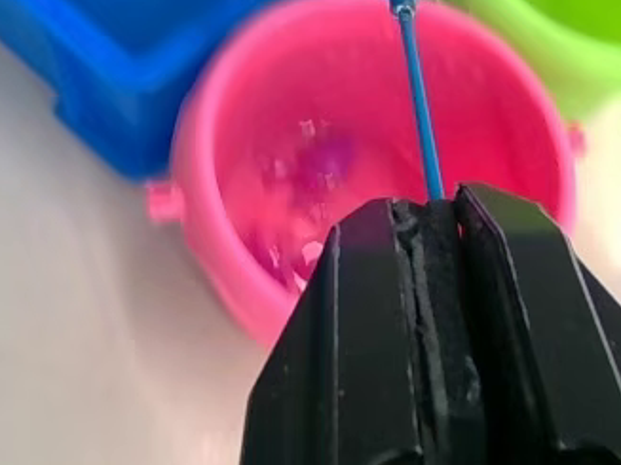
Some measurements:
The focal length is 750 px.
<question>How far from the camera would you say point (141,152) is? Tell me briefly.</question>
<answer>Looks like 0.255 m.</answer>
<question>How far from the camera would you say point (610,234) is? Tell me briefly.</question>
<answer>Looks like 0.302 m.</answer>
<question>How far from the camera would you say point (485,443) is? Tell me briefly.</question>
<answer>Looks like 0.062 m.</answer>
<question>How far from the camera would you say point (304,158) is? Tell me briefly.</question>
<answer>Looks like 0.258 m.</answer>
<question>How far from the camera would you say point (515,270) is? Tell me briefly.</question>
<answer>Looks like 0.066 m.</answer>
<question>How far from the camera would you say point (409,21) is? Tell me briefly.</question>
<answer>Looks like 0.188 m.</answer>
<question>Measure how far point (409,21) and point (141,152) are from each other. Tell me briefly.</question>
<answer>The distance is about 0.109 m.</answer>
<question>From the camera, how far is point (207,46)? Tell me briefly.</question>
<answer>Its depth is about 0.228 m.</answer>
